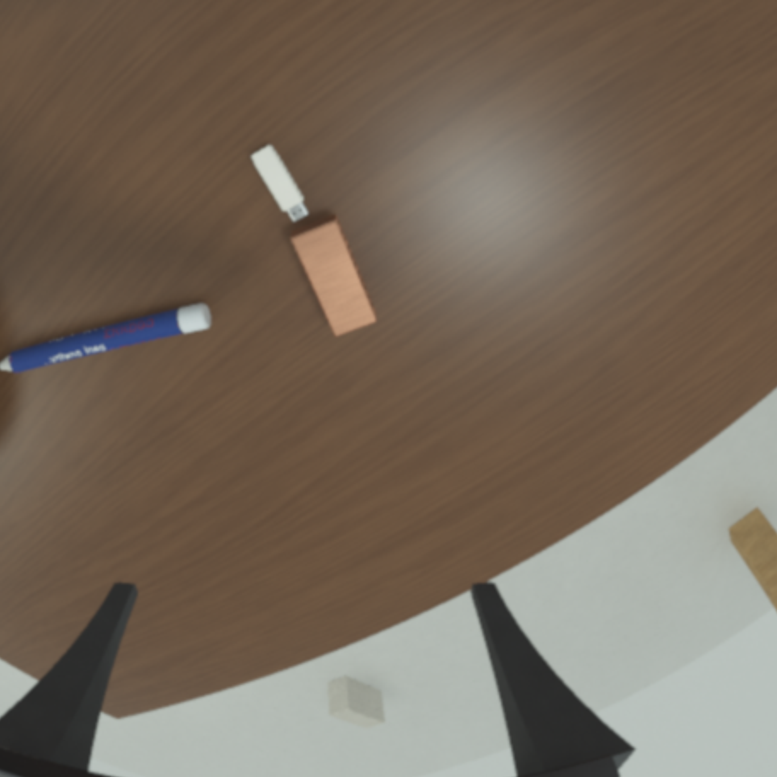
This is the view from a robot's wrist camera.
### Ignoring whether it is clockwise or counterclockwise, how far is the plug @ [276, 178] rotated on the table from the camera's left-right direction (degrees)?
~64 degrees.

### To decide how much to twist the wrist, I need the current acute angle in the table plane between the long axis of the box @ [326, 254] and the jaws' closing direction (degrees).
~68 degrees.

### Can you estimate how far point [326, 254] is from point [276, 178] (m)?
~0.04 m.

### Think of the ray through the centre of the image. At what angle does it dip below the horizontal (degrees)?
~57 degrees.

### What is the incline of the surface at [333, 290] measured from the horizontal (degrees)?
~0 degrees.

